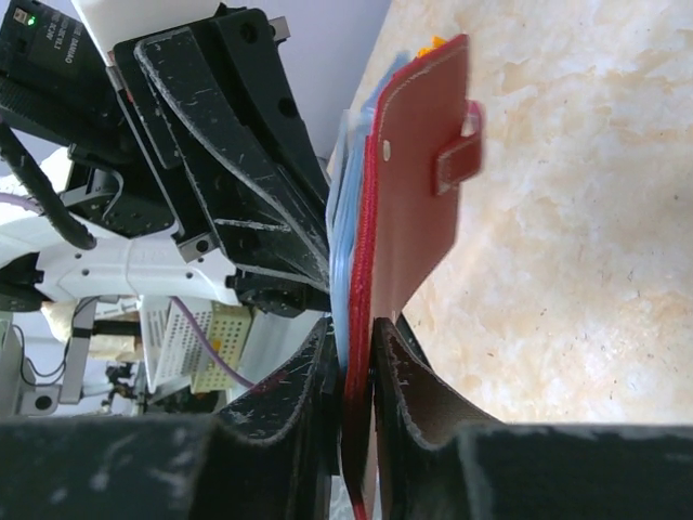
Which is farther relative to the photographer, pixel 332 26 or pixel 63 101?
pixel 332 26

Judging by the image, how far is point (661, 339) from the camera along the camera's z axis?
0.799 feet

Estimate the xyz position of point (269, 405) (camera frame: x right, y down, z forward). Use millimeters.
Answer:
(-13, 25, 80)

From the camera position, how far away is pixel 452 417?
0.073 meters

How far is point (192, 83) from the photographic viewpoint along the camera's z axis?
180mm

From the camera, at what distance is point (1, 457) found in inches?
1.29

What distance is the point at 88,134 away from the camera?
0.812ft

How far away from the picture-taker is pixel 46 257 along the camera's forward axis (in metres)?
0.459

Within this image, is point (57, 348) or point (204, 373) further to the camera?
point (204, 373)

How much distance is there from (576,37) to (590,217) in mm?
139

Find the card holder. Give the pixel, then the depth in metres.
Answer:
(419,207), 0.178 metres

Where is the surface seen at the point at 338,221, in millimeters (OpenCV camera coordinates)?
(-2, -10, 120)

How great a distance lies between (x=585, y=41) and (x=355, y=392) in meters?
0.328

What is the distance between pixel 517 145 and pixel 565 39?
8.3cm

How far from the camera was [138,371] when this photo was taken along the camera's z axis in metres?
3.163

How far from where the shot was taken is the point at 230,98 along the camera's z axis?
0.190 meters

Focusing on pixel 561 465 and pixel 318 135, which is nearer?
pixel 561 465

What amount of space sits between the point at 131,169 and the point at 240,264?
11.6 centimetres
